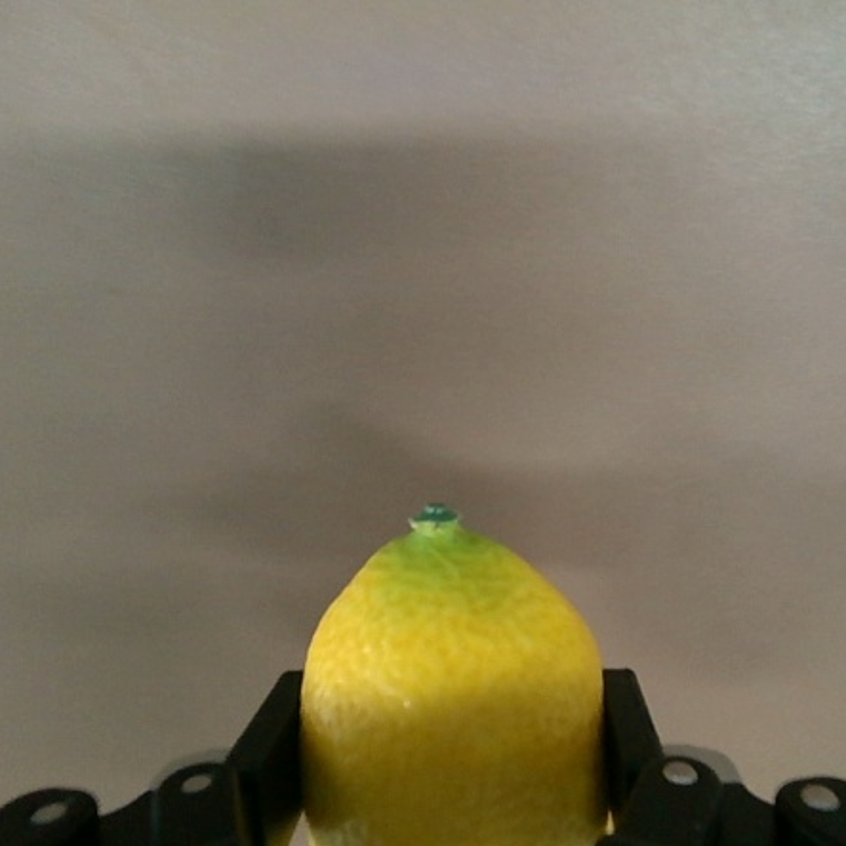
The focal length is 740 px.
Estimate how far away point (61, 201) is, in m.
0.212
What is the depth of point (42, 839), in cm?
9.8
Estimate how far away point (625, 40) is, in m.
0.181
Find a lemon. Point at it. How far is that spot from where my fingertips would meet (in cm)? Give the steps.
Where the fingertips would meet: pixel (459, 698), depth ~ 16.4 cm
Lemon: pixel (450, 698), depth ~ 11.5 cm
Forward = object depth - fingertip depth = 11.5 - 16.4 = -4.9 cm
Right of the fingertips ~ 0.2 cm
Down from the fingertips ~ -1.8 cm
Straight-line distance = sqrt(forward**2 + right**2 + down**2) = sqrt((-4.9)**2 + 0.2**2 + (-1.8)**2) = 5.2 cm
